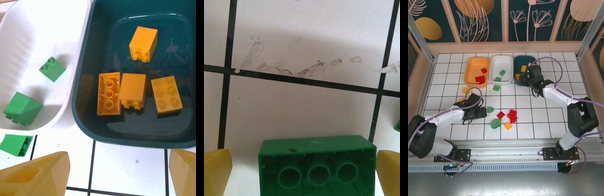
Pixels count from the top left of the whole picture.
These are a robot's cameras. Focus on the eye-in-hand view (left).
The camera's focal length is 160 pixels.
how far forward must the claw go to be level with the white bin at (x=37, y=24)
Approximately 28.8 cm.

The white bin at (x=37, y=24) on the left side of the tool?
yes

